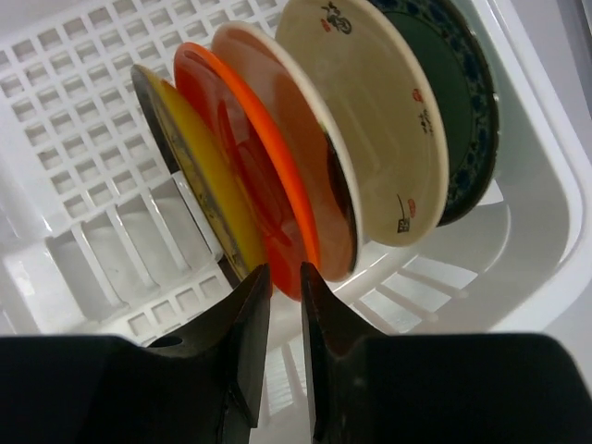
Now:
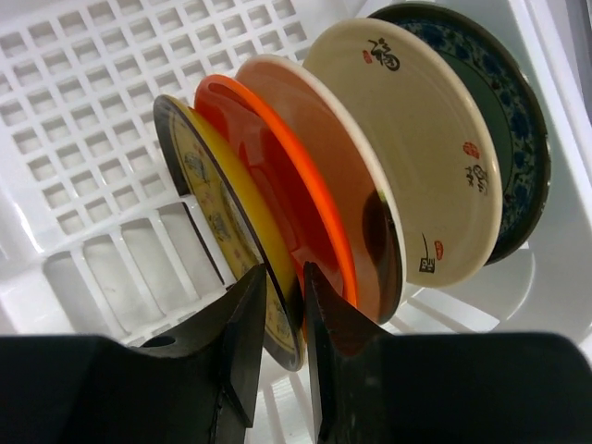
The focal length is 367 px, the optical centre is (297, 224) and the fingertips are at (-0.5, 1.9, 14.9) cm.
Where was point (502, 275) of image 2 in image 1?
[478, 230]
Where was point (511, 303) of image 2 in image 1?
[488, 258]
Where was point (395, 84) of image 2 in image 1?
[351, 47]
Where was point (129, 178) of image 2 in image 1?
[128, 164]
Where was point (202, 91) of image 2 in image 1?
[178, 59]
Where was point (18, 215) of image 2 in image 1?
[30, 205]
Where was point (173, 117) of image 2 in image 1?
[151, 94]
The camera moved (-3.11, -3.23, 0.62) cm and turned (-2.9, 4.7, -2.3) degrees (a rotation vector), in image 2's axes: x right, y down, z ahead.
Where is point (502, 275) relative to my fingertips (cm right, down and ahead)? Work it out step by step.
Match in image 1: (478, 230)
Lens distortion: small
With the camera's turn undone = (478, 230) rotated by (2.9, -4.7, 2.3) degrees = (442, 218)
Disparity in x = 442 - 502 = -60 px
Pixels from centre = 442 - 297 = 145 px
Depth = (focal length * move right - pixels from centre * move ahead) / disparity = (367 * (-3.11) - 145 * 0.62) / (-60) = (-1141.37 - 89.9) / (-60) = -1231.27 / (-60) = 20.5 cm
Right of the camera: about 11.6 cm
Down from the camera: about 2.9 cm
Offset = (right, down, depth) - fingertips = (11.6, 2.9, 20.5) - (-0.5, 1.9, 14.9) = (12.1, 1.0, 5.6) cm
Between the fingers? no
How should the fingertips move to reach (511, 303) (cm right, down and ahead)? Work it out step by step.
Match in image 1: (488, 258)
Lens distortion: small
With the camera's turn undone = (488, 258) rotated by (2.9, -4.7, 2.3) degrees = (450, 245)
Disparity in x = 450 - 511 = -61 px
Pixels from centre = 450 - 297 = 153 px
Depth = (focal length * move right - pixels from centre * move ahead) / disparity = (367 * (-3.11) - 153 * 0.62) / (-61) = (-1141.37 - 94.86) / (-61) = -1236.23 / (-61) = 20.3 cm
Right of the camera = (x - centre x) * depth / focal length = (511 - 297) * 20.3 / 367 = 11.8 cm
Down from the camera = (y - centre y) * depth / focal length = (303 - 224) * 20.3 / 367 = 4.4 cm
Offset = (right, down, depth) - fingertips = (11.8, 4.4, 20.3) - (-0.5, 1.9, 14.9) = (12.3, 2.5, 5.4) cm
Between the fingers? no
